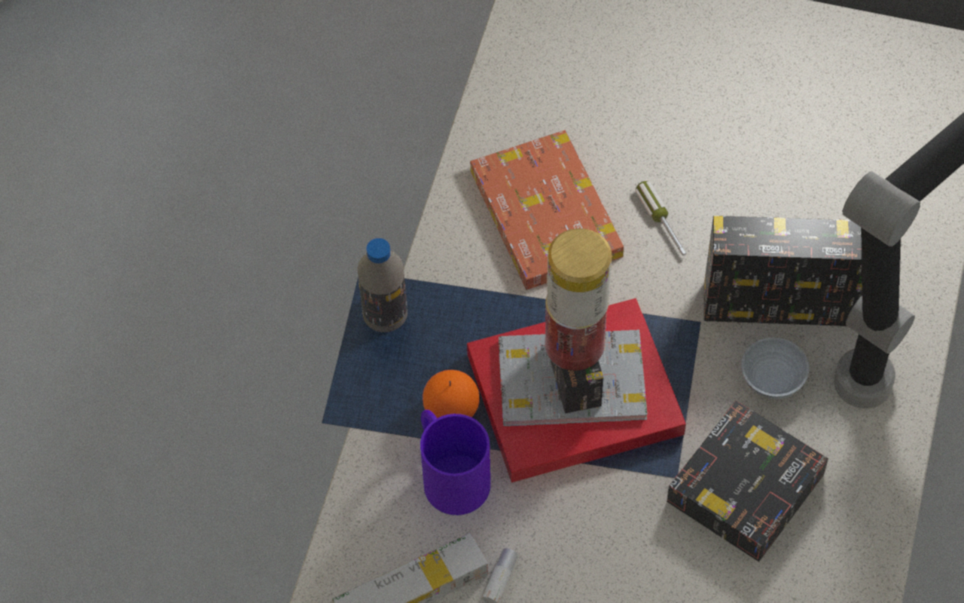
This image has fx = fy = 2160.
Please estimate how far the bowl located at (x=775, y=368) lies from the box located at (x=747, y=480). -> Approximately 19 cm.
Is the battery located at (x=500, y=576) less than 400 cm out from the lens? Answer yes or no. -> Yes.
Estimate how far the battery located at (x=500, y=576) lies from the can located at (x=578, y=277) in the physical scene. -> The distance is about 40 cm.
